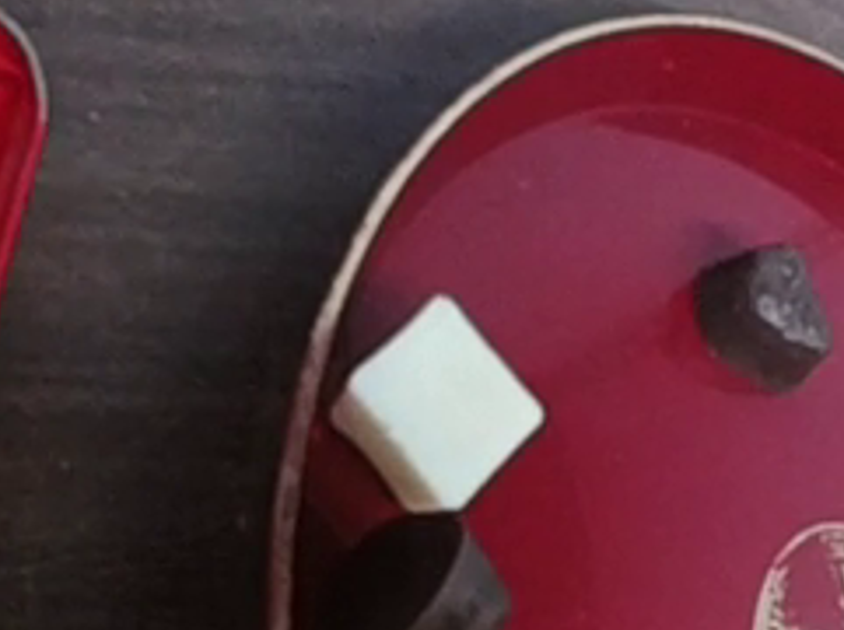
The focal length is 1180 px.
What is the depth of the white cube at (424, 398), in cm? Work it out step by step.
Physical size ≈ 2.8 cm
Edge pixels: (378, 347), (492, 475)
Size in pixels = √((492 − 378)² + (475 − 347)²) = 171 px
Distance = focal length × physical size / size in pixels = 1180 × 2.8 / 171 = 19.3 cm
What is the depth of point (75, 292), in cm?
18.3
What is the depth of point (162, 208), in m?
0.195
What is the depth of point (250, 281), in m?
0.201
